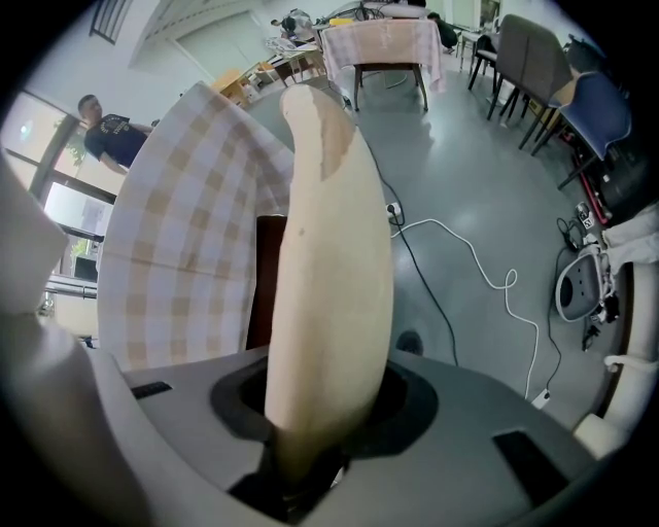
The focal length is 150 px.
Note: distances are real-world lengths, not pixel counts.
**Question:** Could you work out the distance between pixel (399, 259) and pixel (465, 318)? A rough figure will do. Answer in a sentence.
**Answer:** The vector from pixel (399, 259) to pixel (465, 318) has a length of 407 mm.

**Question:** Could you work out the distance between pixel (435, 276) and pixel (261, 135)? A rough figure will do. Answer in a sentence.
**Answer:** The vector from pixel (435, 276) to pixel (261, 135) has a length of 777 mm.

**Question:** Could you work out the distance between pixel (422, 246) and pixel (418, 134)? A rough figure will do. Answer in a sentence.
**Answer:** The vector from pixel (422, 246) to pixel (418, 134) has a length of 770 mm.

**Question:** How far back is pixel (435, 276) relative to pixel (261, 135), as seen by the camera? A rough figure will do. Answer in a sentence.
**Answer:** Behind pixel (261, 135), at a greater camera distance, sits pixel (435, 276), by 338 mm.

